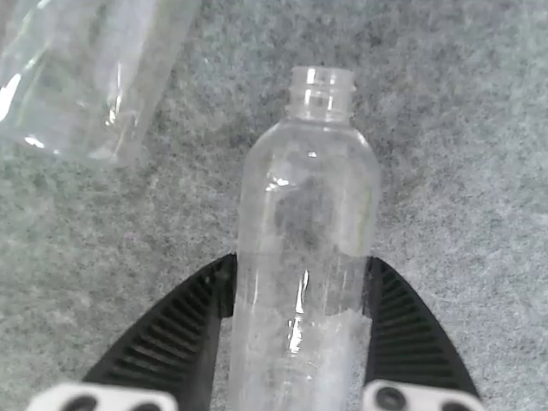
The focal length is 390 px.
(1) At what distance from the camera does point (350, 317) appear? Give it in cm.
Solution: Approximately 12.9 centimeters.
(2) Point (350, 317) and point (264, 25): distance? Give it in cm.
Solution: About 9.9 centimeters.
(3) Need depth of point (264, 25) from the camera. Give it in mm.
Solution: Its depth is about 126 millimeters.
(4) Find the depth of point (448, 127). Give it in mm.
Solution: Point (448, 127) sits about 138 millimeters away.
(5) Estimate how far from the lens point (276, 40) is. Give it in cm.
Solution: Its depth is about 12.7 centimeters.
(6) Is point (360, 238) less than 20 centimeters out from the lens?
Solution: Yep.
